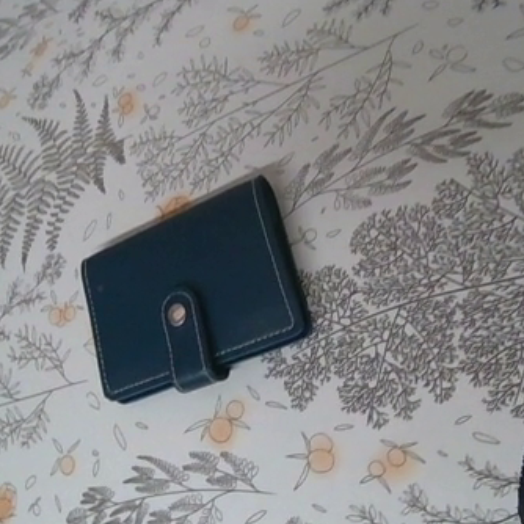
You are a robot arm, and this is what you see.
Is the gripper located left or right of the card holder at (196, 294) in the camera view?
Answer: Right.
Is a 8.5 cm forward movement of the gripper going to undershoot the card holder at (196, 294) with the fingertips? Yes or no?
Answer: Yes.
